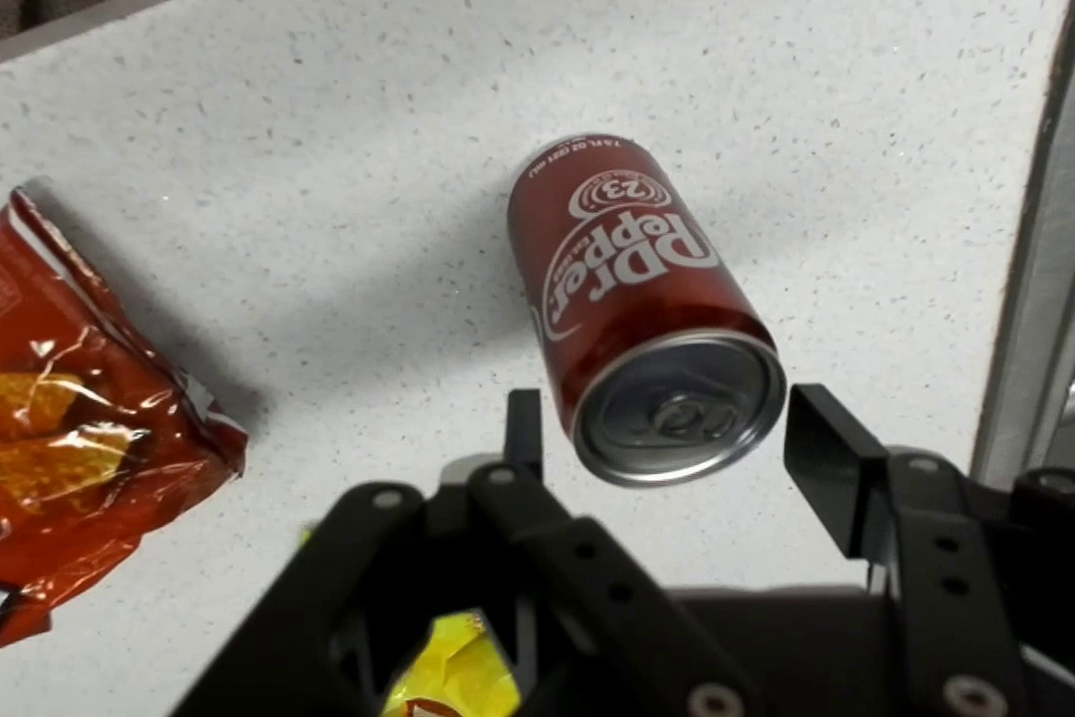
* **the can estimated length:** 110 millimeters
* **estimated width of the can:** 51 millimeters
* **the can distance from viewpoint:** 167 millimeters
